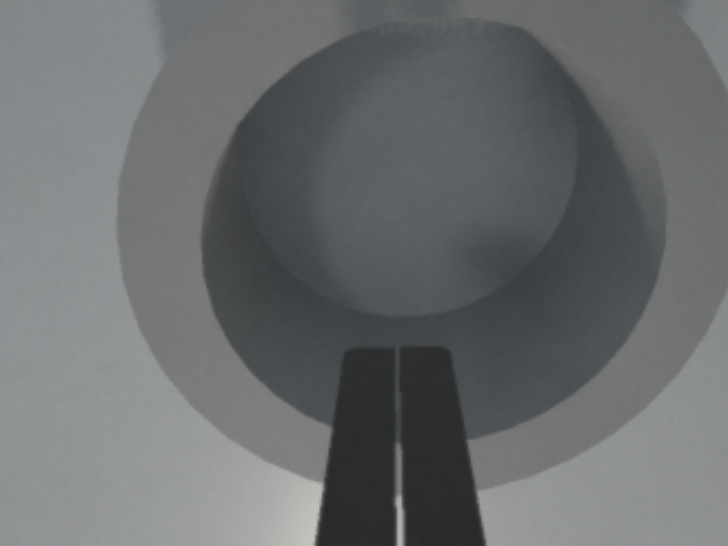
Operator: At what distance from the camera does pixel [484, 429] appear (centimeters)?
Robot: 13.2
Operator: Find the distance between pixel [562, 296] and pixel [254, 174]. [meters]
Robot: 0.073
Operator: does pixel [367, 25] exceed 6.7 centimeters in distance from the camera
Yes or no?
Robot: Yes.
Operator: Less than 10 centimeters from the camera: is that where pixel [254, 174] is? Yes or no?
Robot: No.
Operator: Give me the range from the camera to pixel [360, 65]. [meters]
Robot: 0.146
